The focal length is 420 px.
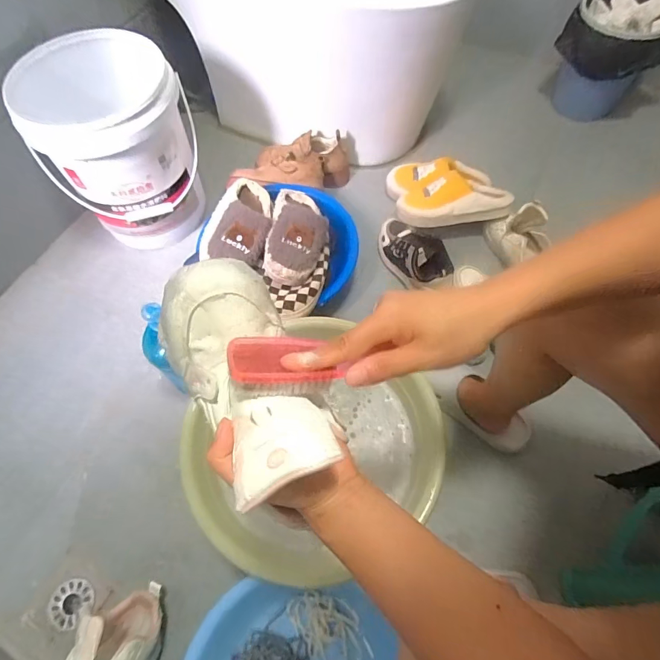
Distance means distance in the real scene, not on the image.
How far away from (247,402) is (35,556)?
2.315 feet

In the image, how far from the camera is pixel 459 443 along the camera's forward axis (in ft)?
2.56

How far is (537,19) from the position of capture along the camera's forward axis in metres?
1.21

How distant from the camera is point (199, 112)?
1.16 m

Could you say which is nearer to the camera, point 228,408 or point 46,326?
point 228,408

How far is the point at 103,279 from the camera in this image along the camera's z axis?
3.092ft

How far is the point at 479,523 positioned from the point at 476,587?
0.51 metres

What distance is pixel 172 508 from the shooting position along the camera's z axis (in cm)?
75.1

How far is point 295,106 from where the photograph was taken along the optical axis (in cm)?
105.5

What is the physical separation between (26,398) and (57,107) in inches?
22.93

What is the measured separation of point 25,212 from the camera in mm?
863

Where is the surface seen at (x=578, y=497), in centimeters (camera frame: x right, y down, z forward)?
(42.5, 28.8, 72.0)

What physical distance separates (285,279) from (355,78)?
1.532ft

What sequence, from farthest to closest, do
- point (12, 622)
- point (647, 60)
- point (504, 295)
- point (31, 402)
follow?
point (647, 60), point (31, 402), point (12, 622), point (504, 295)

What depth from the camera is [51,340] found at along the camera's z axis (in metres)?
0.88

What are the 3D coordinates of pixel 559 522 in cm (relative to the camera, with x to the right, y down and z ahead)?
(38.8, 32.6, 71.0)

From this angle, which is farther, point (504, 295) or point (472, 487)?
point (472, 487)

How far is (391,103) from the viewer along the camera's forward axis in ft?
3.11

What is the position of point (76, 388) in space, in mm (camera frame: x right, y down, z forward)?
(-514, 119, 834)

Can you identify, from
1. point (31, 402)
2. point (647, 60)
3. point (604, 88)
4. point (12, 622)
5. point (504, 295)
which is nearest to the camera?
point (504, 295)

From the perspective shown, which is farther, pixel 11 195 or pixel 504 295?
pixel 11 195

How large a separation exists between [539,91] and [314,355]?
1.30 metres

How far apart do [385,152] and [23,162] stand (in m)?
0.81
